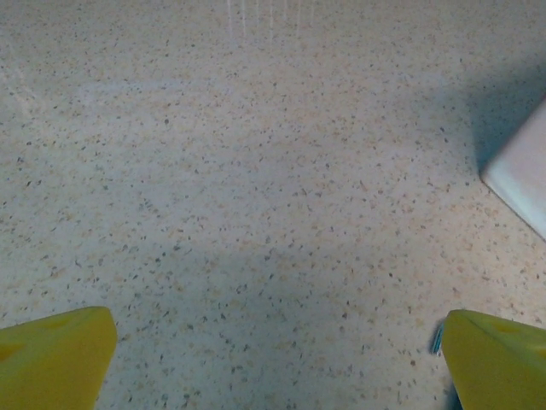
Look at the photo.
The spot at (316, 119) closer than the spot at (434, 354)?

No.

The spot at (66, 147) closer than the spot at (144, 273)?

No.

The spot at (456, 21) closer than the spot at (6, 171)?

No.

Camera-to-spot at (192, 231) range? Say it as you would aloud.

Twenty centimetres.

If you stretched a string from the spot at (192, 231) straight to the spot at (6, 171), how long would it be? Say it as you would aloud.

Fourteen centimetres.

